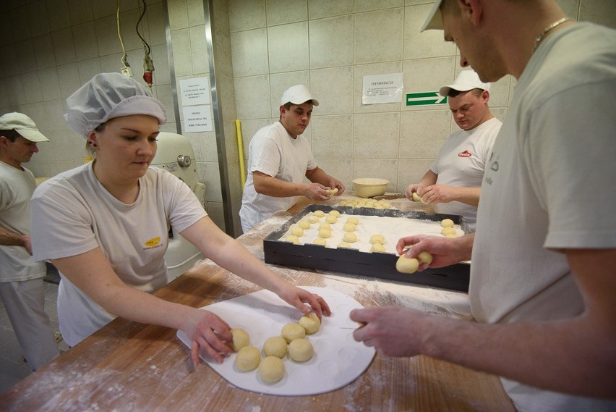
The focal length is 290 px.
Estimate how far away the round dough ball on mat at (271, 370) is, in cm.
77.4
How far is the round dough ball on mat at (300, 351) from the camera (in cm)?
84.6
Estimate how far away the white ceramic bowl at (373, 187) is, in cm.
264.5
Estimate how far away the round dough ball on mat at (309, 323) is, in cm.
95.1
